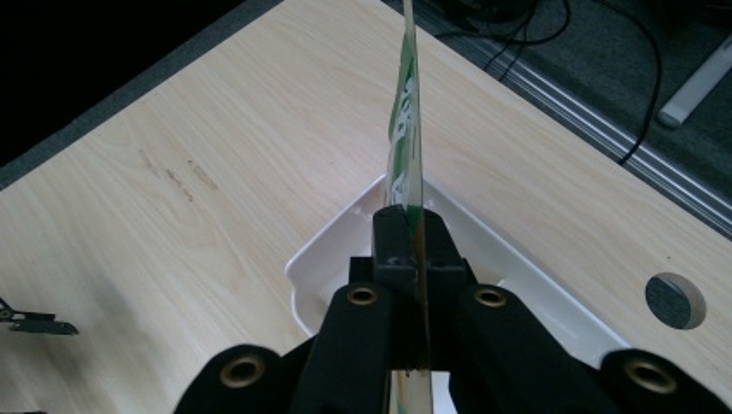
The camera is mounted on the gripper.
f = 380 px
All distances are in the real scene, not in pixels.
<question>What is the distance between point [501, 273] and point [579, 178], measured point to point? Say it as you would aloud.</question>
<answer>Sixteen centimetres.</answer>
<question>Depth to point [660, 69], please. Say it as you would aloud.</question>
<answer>One hundred twenty centimetres.</answer>
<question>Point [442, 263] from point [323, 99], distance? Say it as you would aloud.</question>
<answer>Thirty-eight centimetres.</answer>
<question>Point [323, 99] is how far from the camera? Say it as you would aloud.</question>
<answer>Forty-three centimetres.</answer>
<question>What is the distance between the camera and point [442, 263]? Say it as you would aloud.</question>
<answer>Eight centimetres.</answer>
